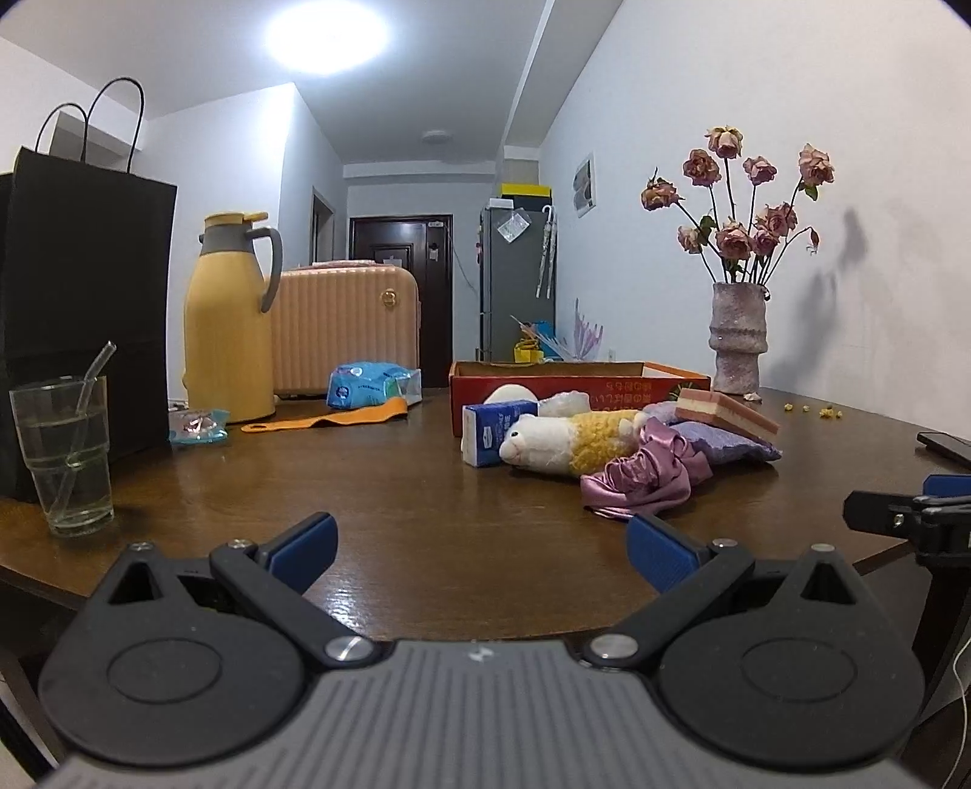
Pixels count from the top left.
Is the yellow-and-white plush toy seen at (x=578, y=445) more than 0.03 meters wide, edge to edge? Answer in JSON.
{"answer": true}
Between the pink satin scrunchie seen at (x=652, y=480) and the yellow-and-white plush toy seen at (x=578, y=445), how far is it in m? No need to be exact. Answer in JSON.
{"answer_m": 0.08}
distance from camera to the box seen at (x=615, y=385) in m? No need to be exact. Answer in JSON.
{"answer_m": 0.52}
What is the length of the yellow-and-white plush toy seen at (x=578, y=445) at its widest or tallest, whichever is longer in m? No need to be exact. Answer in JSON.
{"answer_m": 0.12}
